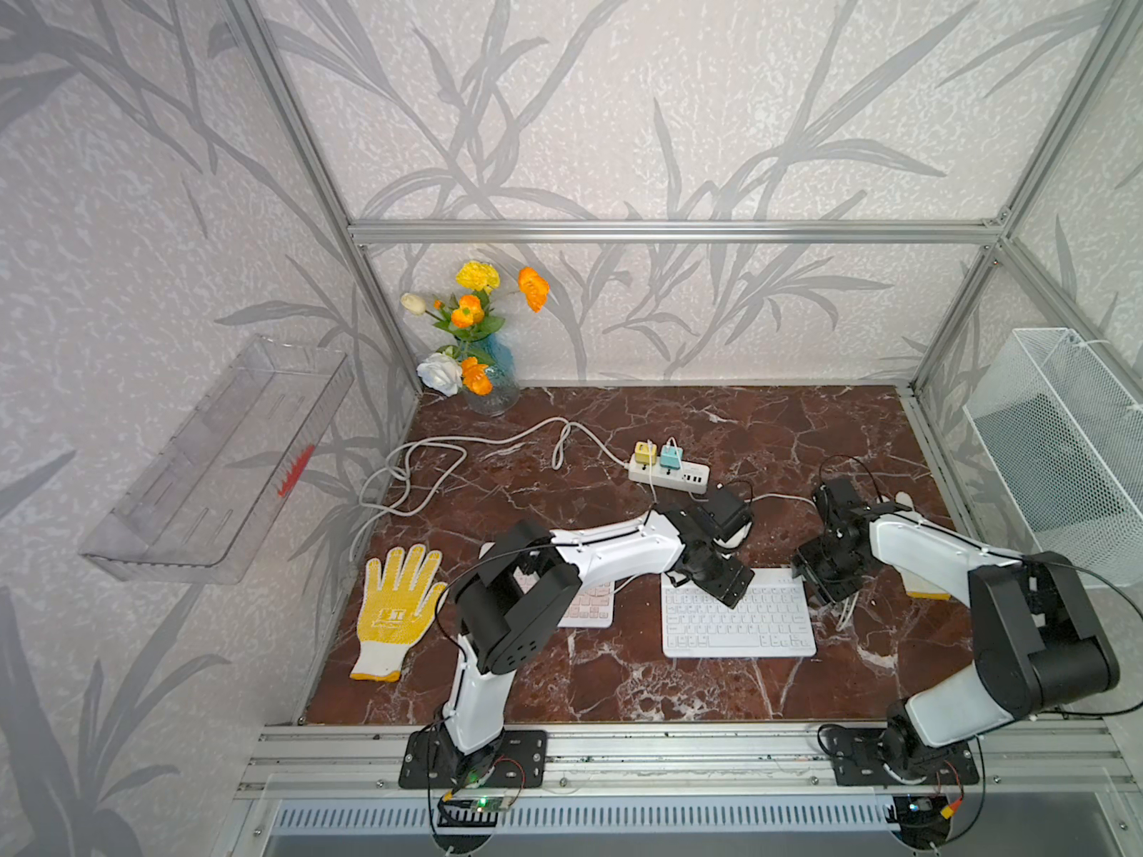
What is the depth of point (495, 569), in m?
0.52
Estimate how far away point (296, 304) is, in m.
0.85
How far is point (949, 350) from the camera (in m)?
1.15
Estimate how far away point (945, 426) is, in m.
1.19
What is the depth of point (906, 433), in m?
1.15
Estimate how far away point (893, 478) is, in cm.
107.2
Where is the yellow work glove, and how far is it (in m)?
(396, 608), 0.887 m
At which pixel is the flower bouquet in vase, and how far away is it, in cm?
(478, 366), 89.9 cm
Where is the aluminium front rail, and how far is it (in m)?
(288, 760), 0.765 m
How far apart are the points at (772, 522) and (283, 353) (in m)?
0.86
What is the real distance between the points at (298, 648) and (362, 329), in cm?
58.9
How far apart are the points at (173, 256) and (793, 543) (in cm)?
99.9
